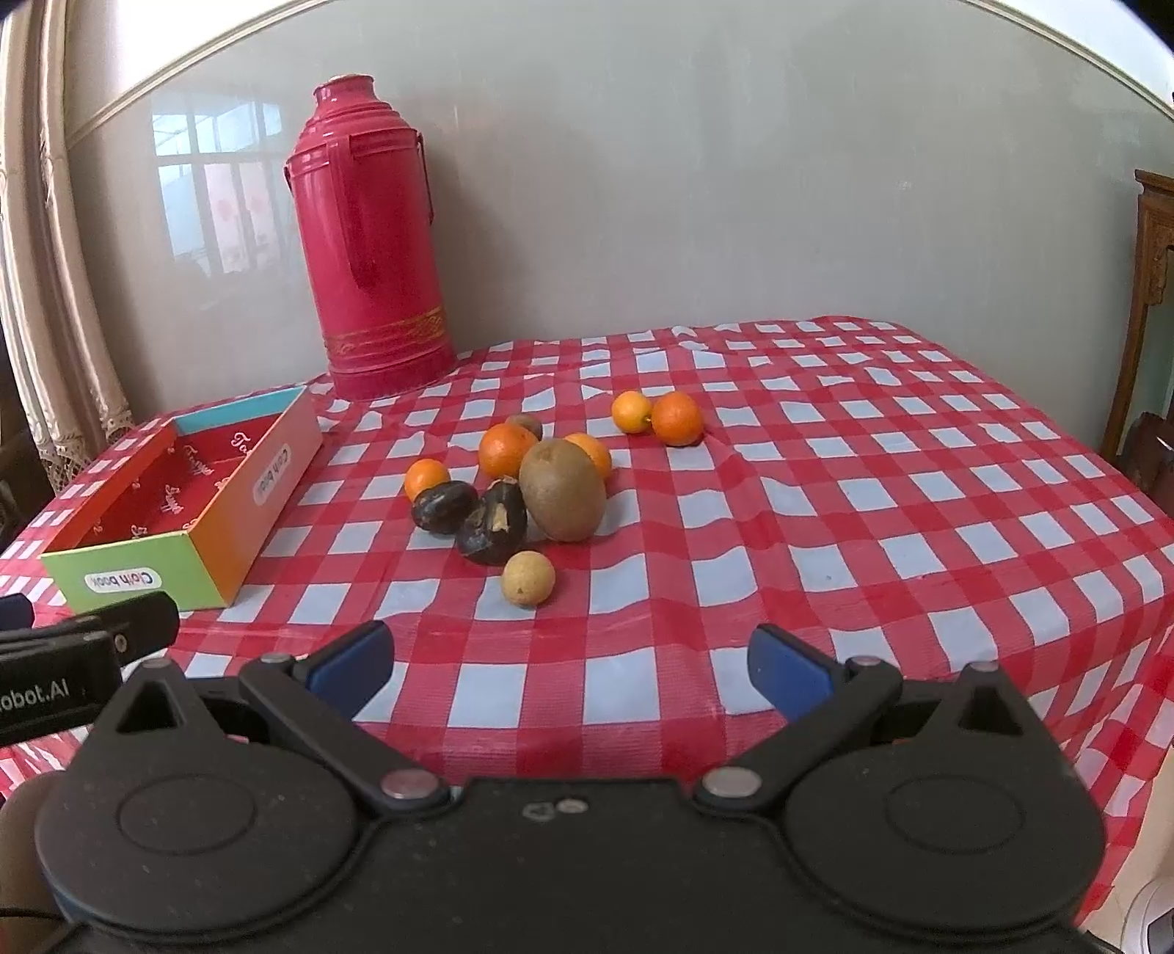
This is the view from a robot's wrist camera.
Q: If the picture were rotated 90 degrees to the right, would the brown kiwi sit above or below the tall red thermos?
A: Below.
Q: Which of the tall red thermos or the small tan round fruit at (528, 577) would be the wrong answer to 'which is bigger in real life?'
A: The small tan round fruit.
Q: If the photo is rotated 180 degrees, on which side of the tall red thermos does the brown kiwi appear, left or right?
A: Left.
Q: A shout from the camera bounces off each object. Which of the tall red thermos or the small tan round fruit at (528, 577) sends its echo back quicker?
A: The small tan round fruit.
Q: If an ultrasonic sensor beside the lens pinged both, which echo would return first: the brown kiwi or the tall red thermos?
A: The brown kiwi.
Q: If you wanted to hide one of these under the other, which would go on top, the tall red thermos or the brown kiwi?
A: The tall red thermos.
